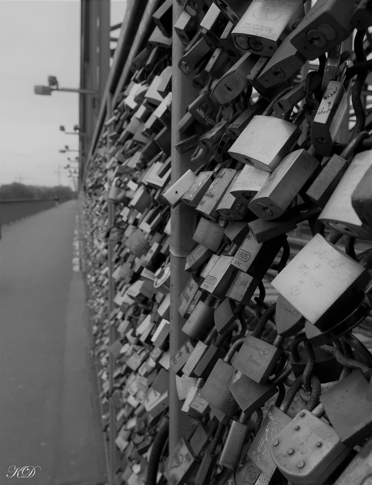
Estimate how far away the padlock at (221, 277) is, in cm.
59.9
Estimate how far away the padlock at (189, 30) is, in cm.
73.2
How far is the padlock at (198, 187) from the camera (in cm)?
69.2
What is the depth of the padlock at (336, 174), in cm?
38.4
